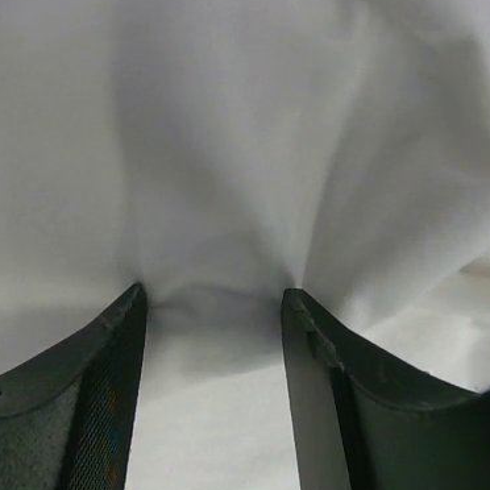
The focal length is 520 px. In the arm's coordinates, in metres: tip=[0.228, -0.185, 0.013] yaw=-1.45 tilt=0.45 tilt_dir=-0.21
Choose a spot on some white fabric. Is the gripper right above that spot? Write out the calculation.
White fabric: at (223, 111)
Spot straight below the gripper: (216, 295)
Gap right in the image ≈ 0.002 m
Gap up in the image ≈ 0.054 m
Image right, in the arm's axes = (cos(yaw), sin(yaw)) = (cos(-1.45), sin(-1.45)) = (0.121, -0.993)
Image up, in the arm's axes = (-sin(yaw), cos(yaw)) = (0.993, 0.121)
Move = gap right × image right + gap up × image up = 0.002 × (0.121, -0.993) + 0.054 × (0.993, 0.121) = (0.054, 0.005) m
Target = tip + move = (0.228, -0.185) + (0.054, 0.005) = (0.282, -0.180) m
Length of the move = √(0.054² + 0.005²) = 0.054 m
Lined up (within 0.02 m)? 0.054 ≥ 0.02, so no
